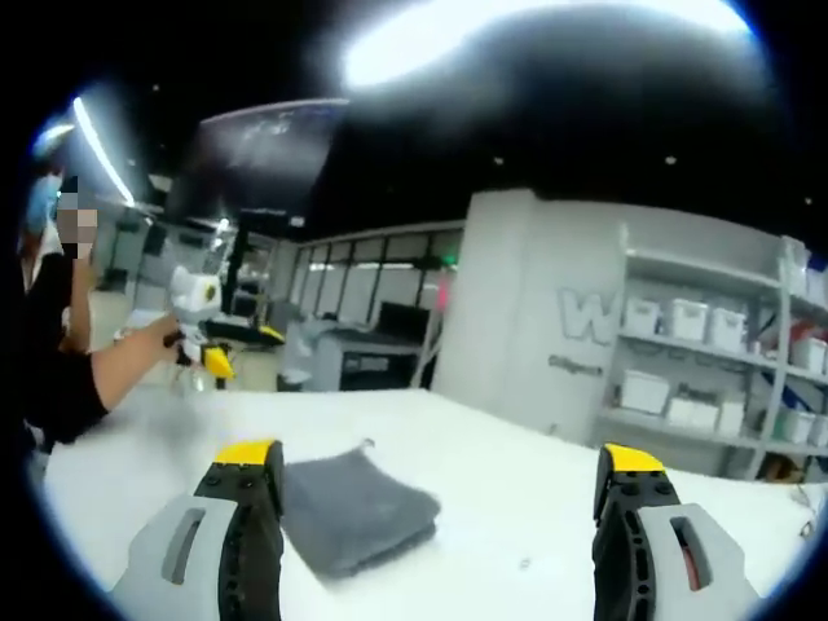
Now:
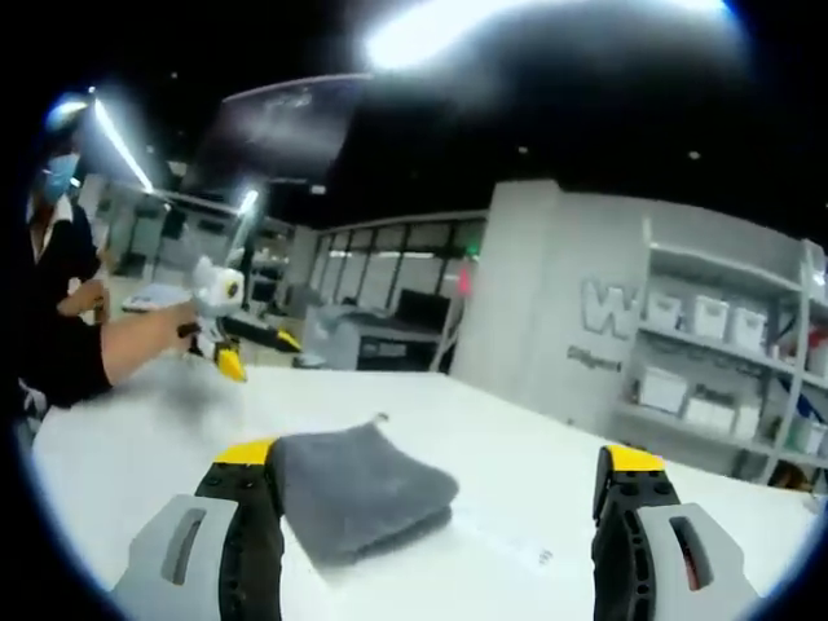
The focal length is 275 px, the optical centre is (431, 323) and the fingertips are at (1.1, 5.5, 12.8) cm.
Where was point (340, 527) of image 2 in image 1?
[337, 544]
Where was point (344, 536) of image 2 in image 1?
[341, 553]
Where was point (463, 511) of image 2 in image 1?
[447, 526]
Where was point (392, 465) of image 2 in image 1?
[380, 488]
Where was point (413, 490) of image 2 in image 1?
[401, 510]
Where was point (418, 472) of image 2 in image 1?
[404, 494]
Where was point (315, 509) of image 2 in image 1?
[312, 526]
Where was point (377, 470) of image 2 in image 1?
[366, 493]
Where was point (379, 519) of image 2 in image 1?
[372, 536]
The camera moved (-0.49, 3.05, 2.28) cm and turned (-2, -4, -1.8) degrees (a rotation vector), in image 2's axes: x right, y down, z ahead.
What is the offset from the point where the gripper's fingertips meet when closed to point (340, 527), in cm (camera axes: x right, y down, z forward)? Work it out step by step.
Match in image 1: (337, 544)
Lens distortion: too large to triangulate
Depth by eye ≈ 18.3 cm
Right of the camera ≈ -8.0 cm
Down from the camera ≈ 17.9 cm
Offset = (right, down, depth) − fingertips = (-8.0, 17.9, 18.3) − (1.1, 5.5, 12.8) = (-9.1, 12.4, 5.5) cm
Between the fingers? no
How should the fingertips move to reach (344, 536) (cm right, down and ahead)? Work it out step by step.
Match in image 1: (341, 553)
Lens distortion: too large to triangulate
Depth by eye ≈ 17.7 cm
Right of the camera ≈ -7.5 cm
Down from the camera ≈ 18.5 cm
Offset = (right, down, depth) − fingertips = (-7.5, 18.5, 17.7) − (1.1, 5.5, 12.8) = (-8.6, 13.0, 4.9) cm
Between the fingers? no
